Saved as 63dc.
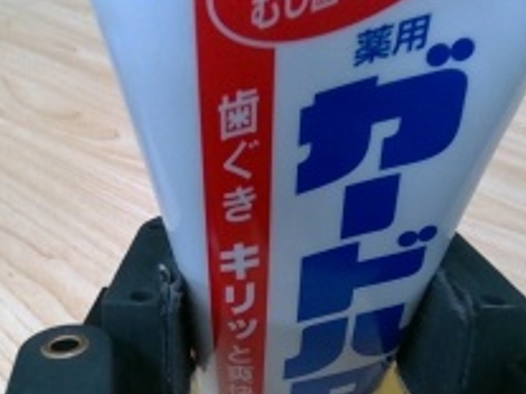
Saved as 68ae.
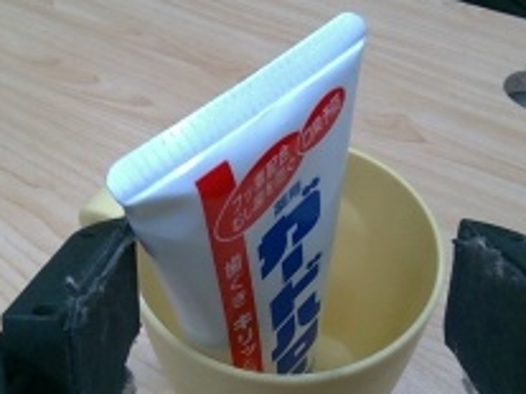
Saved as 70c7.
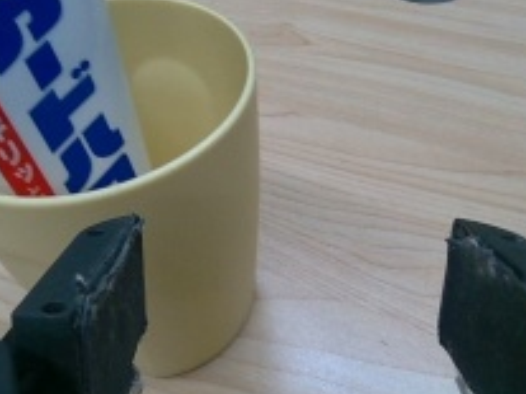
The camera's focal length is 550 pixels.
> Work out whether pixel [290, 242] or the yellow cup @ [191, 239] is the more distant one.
I think pixel [290, 242].
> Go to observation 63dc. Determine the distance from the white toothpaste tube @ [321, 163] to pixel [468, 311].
roughly 3.2 cm
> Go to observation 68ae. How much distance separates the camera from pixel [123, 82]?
Pixel [123, 82] sits about 38.5 cm away.
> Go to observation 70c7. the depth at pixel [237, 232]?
Looks like 15.4 cm.
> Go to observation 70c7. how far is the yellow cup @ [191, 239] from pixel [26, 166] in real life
That's roughly 4.2 cm.
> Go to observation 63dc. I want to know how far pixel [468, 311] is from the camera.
I'd say 7.5 cm.
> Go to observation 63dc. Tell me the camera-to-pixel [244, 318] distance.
That's 7.8 cm.
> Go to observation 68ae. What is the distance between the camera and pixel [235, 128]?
About 8.5 cm.
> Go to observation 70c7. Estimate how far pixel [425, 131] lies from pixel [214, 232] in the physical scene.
16.3 cm or so.
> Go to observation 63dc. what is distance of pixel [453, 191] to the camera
6.9 cm from the camera.
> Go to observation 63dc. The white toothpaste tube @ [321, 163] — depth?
It's roughly 6.1 cm from the lens.
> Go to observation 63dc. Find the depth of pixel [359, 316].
The depth is 8.1 cm.
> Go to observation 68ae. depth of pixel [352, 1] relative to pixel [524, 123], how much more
It's 11.5 cm farther away.
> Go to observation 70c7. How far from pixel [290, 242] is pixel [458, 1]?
Straight line: 21.5 cm.
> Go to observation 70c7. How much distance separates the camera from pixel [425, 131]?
About 27.2 cm from the camera.
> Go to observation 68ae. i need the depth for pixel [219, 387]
Its depth is about 13.2 cm.
